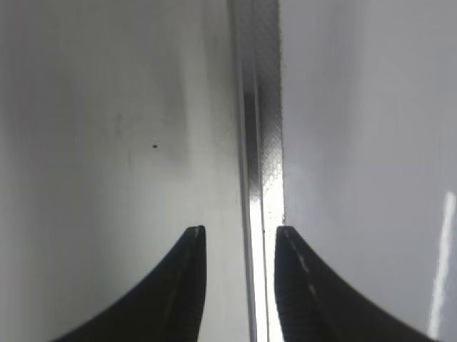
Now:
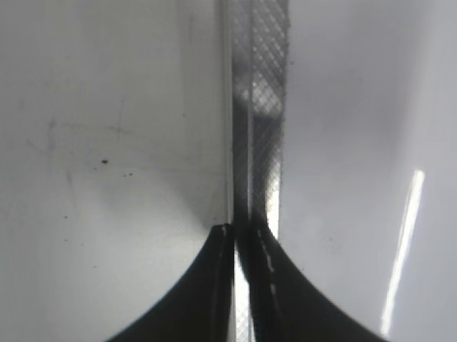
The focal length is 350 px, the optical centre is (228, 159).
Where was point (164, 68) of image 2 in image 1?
[199, 79]
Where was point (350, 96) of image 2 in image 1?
[335, 95]
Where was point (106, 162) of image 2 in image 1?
[158, 148]
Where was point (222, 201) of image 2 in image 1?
[242, 179]
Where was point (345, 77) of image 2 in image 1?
[330, 81]
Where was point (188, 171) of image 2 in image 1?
[216, 155]
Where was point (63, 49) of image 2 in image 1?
[132, 68]
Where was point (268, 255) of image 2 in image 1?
on the gripper
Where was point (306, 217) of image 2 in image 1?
[308, 191]
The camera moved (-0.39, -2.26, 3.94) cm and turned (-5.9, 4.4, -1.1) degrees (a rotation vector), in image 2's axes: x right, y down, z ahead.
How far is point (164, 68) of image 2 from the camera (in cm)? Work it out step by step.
Match in image 1: (199, 79)
Lens distortion: small
With the camera's turn undone = (199, 79) rotated by (5.9, -4.4, 1.1) degrees = (172, 38)
Shift in y = 38 - 68 = -30 px
Pixels from centre = 38 - 159 = -121 px
Depth = (focal length * move down - pixels from centre * move ahead) / shift = (350 * (-2.26) - (-121) * 3.94) / (-30) = (-791 - (-476.74)) / (-30) = -314.26 / (-30) = 10.5 cm
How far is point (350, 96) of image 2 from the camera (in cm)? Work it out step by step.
Match in image 1: (335, 95)
Lens distortion: small
With the camera's turn undone = (335, 95) rotated by (5.9, -4.4, 1.1) degrees = (310, 60)
Shift in x = 310 - 350 = -40 px
Pixels from centre = 310 - 228 = 82 px
Depth = (focal length * move right - pixels from centre * move ahead) / shift = (350 * (-0.39) - 82 * 3.94) / (-40) = (-136.5 - 323.08) / (-40) = -459.58 / (-40) = 11.5 cm
